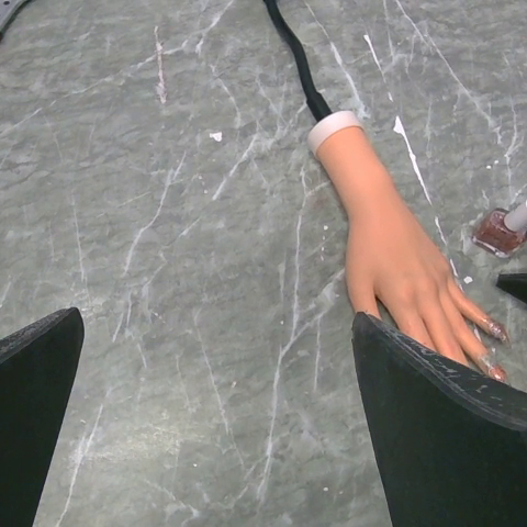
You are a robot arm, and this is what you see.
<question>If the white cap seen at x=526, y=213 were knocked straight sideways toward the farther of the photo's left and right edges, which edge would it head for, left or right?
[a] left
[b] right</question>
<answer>a</answer>
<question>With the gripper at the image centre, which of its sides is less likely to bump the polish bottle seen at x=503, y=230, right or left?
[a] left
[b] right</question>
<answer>a</answer>
